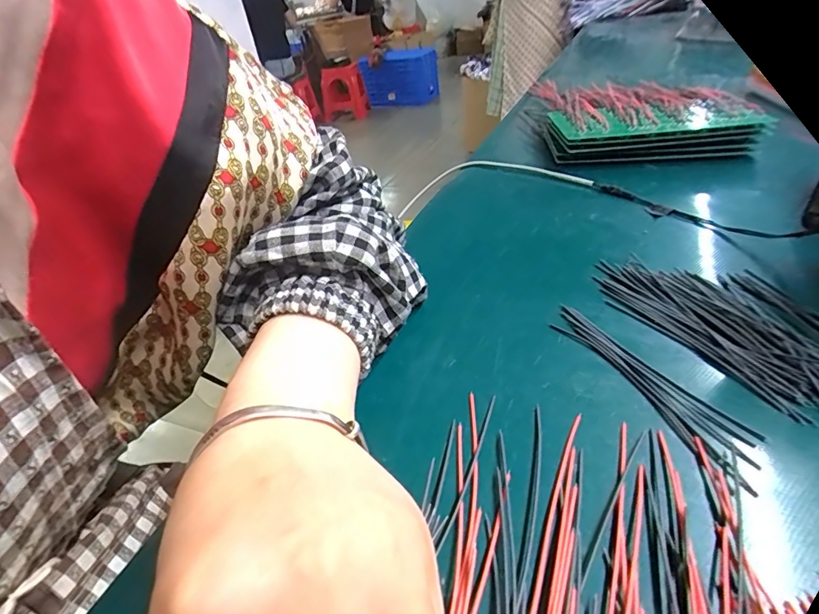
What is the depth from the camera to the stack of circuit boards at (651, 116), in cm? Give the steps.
Opposite edges: (545, 123), (771, 121)
Physical size parallel to the image plane ≈ 25.6 cm
Size in the image = √((771 − 545)² + (123 − 121)²) = 226 px
Focal length ≈ 450 px
Distance = focal length × physical size ÷ size in the image = 450 × 25.6 ÷ 226 = 51.0 cm
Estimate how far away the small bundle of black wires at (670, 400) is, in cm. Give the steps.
Opposite edges: (568, 326), (760, 468)
Physical size parallel to the image plane ≈ 12.2 cm
Size in the image = √((760 − 568)² + (468 − 326)²) = 239 px
Distance = focal length × physical size ÷ size in the image = 450 × 12.2 ÷ 239 = 23.0 cm
